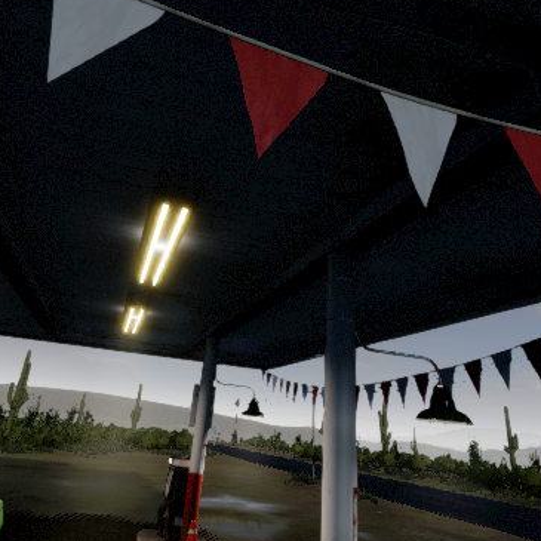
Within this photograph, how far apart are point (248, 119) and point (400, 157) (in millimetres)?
1162

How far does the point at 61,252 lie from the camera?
627 centimetres

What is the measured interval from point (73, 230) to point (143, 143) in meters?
2.42

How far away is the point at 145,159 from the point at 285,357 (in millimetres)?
9668

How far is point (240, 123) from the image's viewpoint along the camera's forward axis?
3.11m

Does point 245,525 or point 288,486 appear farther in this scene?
point 288,486

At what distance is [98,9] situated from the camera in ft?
4.03

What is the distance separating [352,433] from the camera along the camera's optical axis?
4.34m

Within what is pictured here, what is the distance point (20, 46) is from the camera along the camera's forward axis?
2506 mm

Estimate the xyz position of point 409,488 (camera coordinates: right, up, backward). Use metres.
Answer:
(8.13, -12.42, -31.09)

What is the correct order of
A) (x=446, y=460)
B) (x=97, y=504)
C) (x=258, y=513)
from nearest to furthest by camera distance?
(x=97, y=504) < (x=258, y=513) < (x=446, y=460)

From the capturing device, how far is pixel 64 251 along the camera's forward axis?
620 centimetres

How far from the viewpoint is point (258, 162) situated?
3.60 m

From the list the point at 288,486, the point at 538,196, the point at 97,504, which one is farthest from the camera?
the point at 288,486

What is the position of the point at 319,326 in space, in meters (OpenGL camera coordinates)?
(0.92, -0.98, -9.49)

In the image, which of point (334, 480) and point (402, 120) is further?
point (334, 480)

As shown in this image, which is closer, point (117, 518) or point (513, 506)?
point (117, 518)

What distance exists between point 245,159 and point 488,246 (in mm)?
2800

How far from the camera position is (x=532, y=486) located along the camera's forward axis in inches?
1254

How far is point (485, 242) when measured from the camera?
481cm

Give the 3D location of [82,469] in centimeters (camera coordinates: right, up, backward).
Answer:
(-974, -985, -2603)

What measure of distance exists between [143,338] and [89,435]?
44330 mm

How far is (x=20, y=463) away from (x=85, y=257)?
81.6 ft
